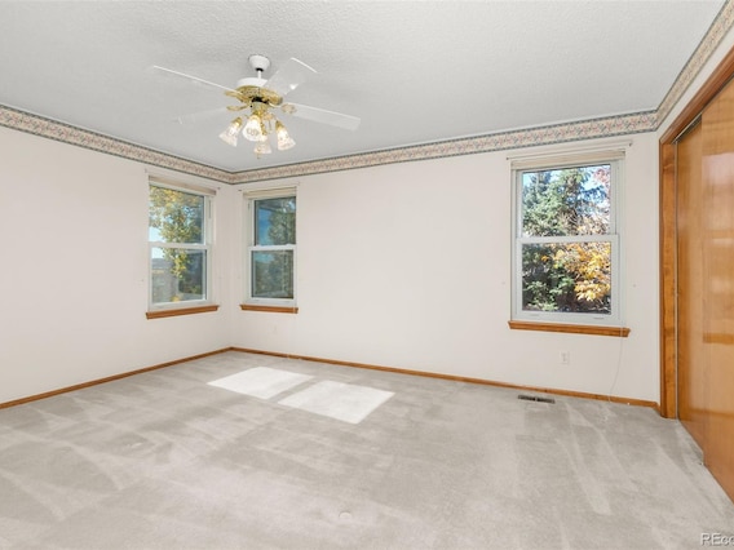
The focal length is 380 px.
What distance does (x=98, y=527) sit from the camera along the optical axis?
5.59 ft

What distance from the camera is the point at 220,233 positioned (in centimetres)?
508

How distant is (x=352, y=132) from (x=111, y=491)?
3219 millimetres

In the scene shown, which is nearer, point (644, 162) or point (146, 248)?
point (644, 162)

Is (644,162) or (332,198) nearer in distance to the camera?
(644,162)

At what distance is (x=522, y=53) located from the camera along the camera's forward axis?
224 centimetres

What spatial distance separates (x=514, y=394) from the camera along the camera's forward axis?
135 inches

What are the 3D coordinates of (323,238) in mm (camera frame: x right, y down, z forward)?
(-526, -447, 4568)

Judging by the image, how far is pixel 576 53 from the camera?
2247 millimetres

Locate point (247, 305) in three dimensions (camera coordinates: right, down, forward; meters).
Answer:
(-1.63, 0.41, 5.14)

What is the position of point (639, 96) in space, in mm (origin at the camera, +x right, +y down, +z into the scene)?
(2051, -1349, 2811)

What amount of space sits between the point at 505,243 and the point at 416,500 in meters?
2.49

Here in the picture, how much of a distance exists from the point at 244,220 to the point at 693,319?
4.84 m

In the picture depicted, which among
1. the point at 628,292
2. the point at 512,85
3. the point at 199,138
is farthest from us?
the point at 199,138

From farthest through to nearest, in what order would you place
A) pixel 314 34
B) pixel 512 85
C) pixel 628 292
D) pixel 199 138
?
pixel 199 138 > pixel 628 292 > pixel 512 85 > pixel 314 34

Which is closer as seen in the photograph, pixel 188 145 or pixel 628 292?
pixel 628 292

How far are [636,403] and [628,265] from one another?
1.17m

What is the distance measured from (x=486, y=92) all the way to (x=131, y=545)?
3321mm

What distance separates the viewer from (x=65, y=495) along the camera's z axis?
1.94 m

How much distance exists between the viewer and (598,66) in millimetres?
2399

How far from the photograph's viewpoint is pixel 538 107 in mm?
3037

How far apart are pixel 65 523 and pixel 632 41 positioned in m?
3.82

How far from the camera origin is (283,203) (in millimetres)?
4973
